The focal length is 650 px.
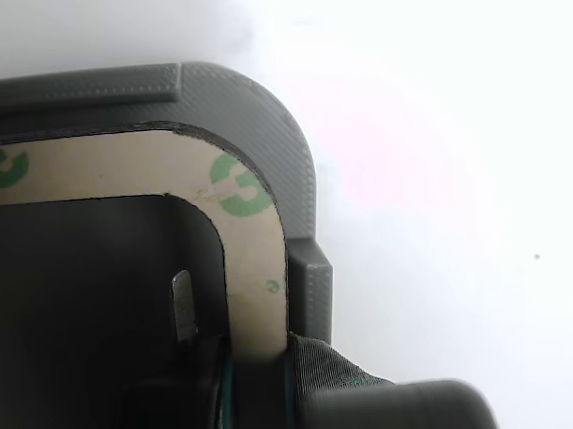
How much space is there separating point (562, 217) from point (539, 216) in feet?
0.036

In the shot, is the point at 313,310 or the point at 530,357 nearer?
the point at 313,310

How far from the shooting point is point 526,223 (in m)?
0.227

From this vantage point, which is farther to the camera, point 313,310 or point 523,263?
point 523,263

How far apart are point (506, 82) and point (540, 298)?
8.6cm

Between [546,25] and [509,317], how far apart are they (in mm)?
113

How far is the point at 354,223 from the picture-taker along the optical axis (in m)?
0.218

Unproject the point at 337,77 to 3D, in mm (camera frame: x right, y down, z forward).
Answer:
(16, -44, 205)

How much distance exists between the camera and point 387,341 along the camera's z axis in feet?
0.757

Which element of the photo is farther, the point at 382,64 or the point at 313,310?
the point at 382,64

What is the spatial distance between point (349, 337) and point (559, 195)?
0.316 ft

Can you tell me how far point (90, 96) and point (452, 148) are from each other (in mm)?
129

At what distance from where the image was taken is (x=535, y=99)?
21.5 centimetres

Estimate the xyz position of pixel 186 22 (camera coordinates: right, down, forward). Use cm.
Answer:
(-3.2, -6.1, 19.3)

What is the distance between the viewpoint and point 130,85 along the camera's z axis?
13.6cm

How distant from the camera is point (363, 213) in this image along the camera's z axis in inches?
8.55

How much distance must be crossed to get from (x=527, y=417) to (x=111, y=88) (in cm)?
21.8

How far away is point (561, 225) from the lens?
22.9cm

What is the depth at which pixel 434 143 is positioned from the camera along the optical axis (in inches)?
8.45

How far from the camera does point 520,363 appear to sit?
243 millimetres

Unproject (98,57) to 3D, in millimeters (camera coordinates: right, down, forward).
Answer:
(-60, -50, 192)
